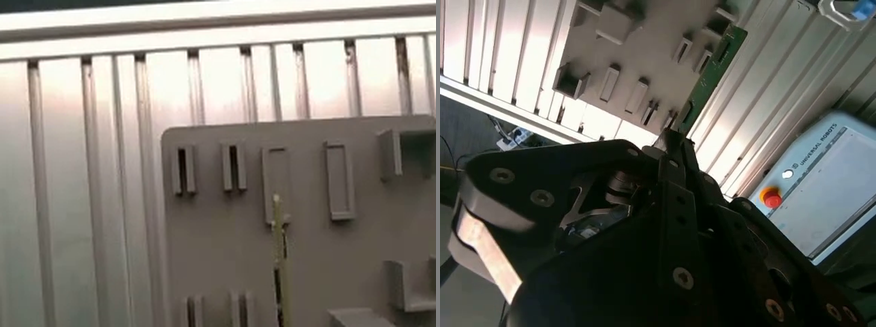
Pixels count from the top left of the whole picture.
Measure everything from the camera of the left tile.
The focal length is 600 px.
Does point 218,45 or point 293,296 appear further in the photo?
point 218,45

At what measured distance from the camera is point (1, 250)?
0.446 meters

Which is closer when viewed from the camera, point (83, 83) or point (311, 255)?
point (311, 255)

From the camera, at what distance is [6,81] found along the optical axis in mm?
459

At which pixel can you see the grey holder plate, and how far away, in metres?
[364,234], 0.435 metres

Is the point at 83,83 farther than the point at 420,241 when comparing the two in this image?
Yes

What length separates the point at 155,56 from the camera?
45.9 cm

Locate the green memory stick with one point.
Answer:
(285, 309)

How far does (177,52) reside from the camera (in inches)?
18.11

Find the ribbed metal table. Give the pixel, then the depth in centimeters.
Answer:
[63,278], 44.3 centimeters

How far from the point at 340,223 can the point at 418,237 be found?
60 millimetres

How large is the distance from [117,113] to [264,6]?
0.138m

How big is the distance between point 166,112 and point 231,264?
0.405 feet

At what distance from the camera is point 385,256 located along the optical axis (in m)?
0.433

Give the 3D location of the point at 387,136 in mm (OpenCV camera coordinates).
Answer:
(119, -19, 416)

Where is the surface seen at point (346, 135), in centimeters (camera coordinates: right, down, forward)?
(9.5, -2.1, 44.1)

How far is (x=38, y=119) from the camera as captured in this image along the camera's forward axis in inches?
18.06

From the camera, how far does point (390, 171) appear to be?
1.367ft

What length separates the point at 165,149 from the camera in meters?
0.441

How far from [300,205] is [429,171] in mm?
97
